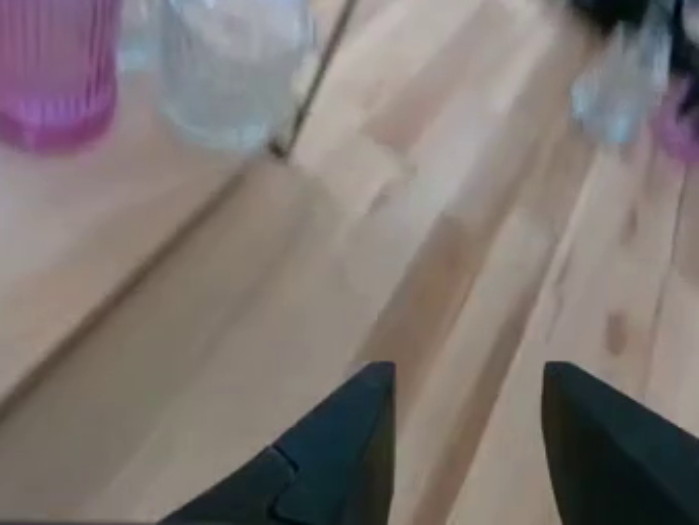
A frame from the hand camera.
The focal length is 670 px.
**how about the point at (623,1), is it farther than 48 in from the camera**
No.

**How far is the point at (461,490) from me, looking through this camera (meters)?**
0.358 m.

